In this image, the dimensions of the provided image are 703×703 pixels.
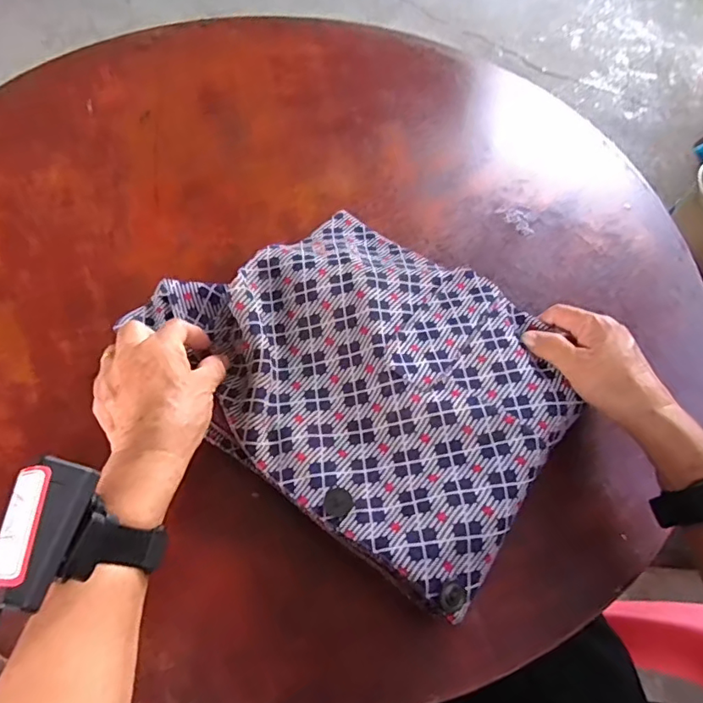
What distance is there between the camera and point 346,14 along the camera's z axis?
1624 millimetres

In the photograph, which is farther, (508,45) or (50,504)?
(508,45)

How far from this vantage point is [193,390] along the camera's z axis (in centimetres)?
35.2

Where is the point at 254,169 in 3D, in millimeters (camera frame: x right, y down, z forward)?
(-105, -197, 566)

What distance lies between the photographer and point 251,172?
22.19 inches

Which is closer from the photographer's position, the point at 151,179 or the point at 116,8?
the point at 151,179

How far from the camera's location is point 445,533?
34.3 centimetres

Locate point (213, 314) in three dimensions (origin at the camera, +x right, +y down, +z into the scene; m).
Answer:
(-0.119, -0.032, 0.451)

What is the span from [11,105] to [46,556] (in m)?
0.546

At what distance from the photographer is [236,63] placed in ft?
2.126

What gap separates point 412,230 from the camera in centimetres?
54.2

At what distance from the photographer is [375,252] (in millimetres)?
491

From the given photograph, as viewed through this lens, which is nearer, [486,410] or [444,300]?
[486,410]

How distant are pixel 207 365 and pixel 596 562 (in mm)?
323

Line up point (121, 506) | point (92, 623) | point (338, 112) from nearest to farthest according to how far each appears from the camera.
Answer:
1. point (92, 623)
2. point (121, 506)
3. point (338, 112)

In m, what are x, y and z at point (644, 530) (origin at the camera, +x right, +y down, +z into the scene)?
(0.223, 0.136, 0.397)

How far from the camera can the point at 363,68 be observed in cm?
67.4

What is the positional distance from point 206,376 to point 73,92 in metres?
0.445

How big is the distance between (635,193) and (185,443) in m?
0.557

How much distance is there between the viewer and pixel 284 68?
65.7cm

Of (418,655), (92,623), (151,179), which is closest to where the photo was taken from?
(92,623)

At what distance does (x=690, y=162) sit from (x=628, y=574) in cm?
131.7

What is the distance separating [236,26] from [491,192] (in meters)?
0.406
